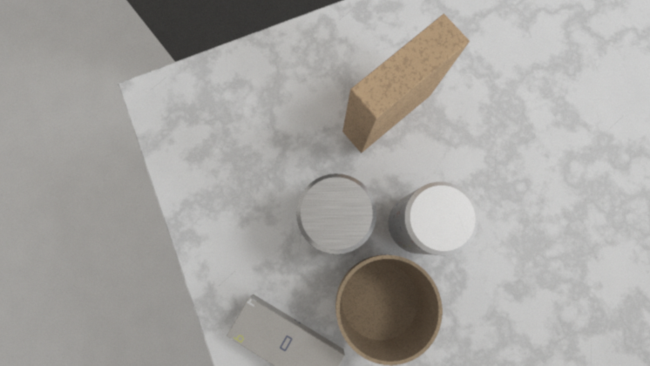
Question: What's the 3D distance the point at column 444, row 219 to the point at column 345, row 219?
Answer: 8.9 cm.

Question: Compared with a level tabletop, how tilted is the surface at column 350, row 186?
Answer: 1 degree.

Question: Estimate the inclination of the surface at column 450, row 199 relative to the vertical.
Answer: 90 degrees.

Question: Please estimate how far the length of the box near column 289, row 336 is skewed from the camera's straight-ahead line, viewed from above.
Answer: 64 degrees.

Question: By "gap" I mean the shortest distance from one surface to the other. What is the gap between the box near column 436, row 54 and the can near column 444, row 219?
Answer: 6.8 cm.

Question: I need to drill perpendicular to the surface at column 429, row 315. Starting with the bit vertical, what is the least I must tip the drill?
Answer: 87 degrees.

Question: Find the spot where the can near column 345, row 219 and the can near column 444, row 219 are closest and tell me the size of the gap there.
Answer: 2.4 cm.

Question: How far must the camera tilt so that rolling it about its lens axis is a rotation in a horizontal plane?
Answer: 7 degrees.

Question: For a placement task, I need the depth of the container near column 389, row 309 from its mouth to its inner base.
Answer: 7.7 cm.

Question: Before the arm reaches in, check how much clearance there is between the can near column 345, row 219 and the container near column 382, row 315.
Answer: 1.4 cm.

